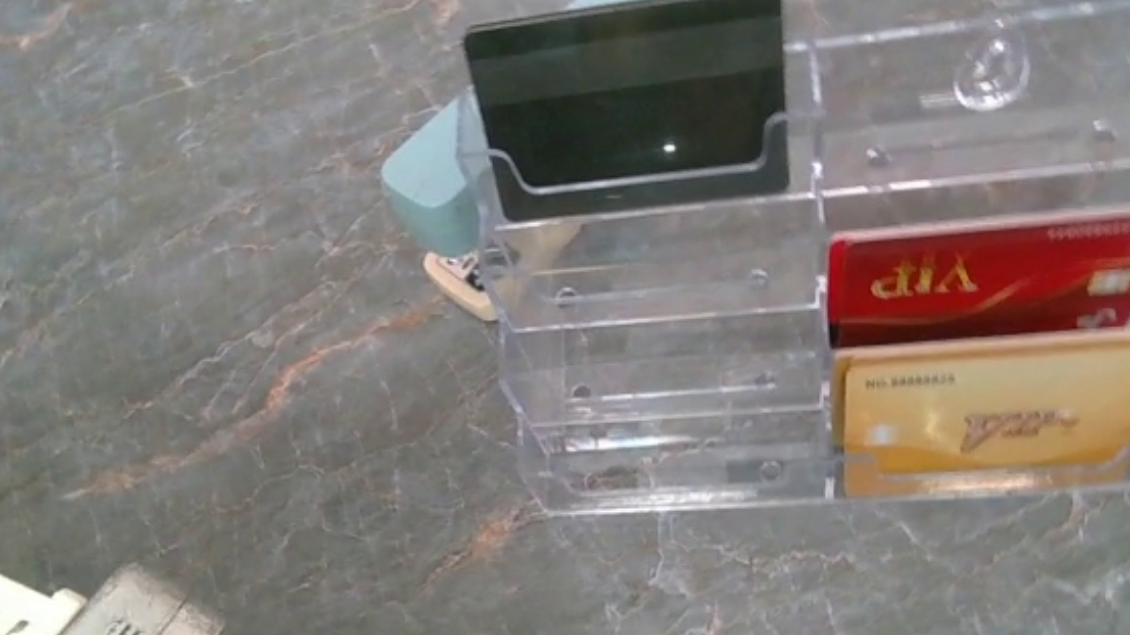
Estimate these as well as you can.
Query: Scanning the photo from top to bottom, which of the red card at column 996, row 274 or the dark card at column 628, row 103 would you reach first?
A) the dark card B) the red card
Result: A
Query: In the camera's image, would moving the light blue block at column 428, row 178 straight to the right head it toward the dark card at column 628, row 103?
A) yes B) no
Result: A
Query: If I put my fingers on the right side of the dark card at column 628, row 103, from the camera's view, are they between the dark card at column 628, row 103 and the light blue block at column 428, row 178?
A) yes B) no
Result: B
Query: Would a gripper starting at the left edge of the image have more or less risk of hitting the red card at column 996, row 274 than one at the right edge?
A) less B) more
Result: A
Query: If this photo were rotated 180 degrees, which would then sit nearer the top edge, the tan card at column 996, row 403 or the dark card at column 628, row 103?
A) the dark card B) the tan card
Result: B
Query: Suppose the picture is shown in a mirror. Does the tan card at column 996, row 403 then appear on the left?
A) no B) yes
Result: B
